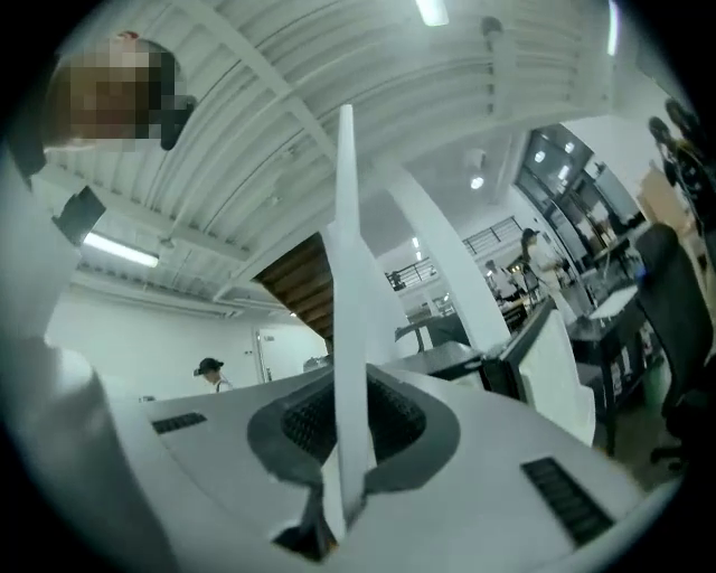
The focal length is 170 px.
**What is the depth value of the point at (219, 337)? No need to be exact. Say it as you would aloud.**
Two hundred fifty-four centimetres

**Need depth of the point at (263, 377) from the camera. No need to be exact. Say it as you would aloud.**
Three hundred centimetres

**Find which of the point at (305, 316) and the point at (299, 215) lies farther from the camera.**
The point at (305, 316)

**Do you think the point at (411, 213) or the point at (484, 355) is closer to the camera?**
The point at (484, 355)

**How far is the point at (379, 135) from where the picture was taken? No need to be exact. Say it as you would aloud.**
One hundred twenty-nine centimetres

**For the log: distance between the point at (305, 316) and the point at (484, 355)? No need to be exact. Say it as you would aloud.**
Three hundred four centimetres

